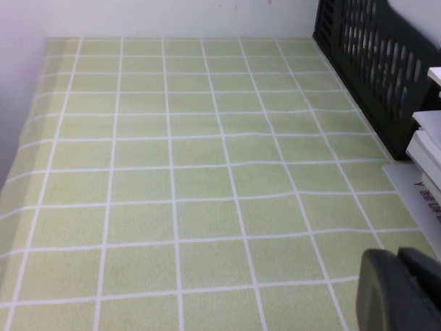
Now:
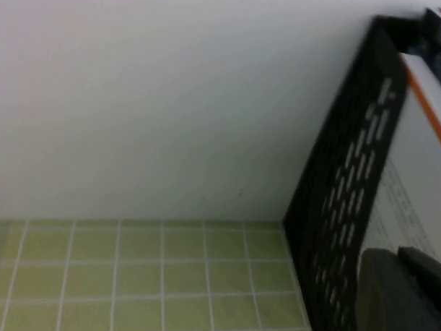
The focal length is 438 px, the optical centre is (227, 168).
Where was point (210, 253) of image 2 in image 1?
[248, 52]
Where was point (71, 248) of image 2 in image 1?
[122, 49]
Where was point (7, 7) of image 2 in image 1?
out of view
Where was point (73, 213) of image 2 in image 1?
[122, 21]
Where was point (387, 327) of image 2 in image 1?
on the gripper
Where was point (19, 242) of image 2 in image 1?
[76, 45]
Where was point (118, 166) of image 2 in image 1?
out of view
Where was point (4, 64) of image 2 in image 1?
out of view
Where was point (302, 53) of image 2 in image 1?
out of view
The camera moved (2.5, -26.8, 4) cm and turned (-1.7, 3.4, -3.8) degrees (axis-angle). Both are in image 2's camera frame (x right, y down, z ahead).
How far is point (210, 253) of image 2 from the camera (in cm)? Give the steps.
In image 1: (248, 52)
Lens distortion: small
Without the rotation = (248, 52) rotated by (1.7, -3.4, 3.8) degrees = (230, 39)
Disparity in y = 39 - 253 = -214 px
Pixels from centre = 39 - 168 = -129 px
Depth = (focal length * move down - pixels from centre * move ahead) / disparity = (438 * (-26.8) - (-129) * 4) / (-214) = (-11738.4 - (-516)) / (-214) = -11222.4 / (-214) = 52.4 cm
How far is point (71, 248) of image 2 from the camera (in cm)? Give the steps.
In image 1: (122, 49)
Lens distortion: small
Without the rotation = (122, 49) rotated by (1.7, -3.4, 3.8) degrees = (102, 25)
Disparity in y = 25 - 248 = -223 px
Pixels from centre = 25 - 168 = -143 px
Depth = (focal length * move down - pixels from centre * move ahead) / disparity = (438 * (-26.8) - (-143) * 4) / (-223) = (-11738.4 - (-572)) / (-223) = -11166.4 / (-223) = 50.1 cm
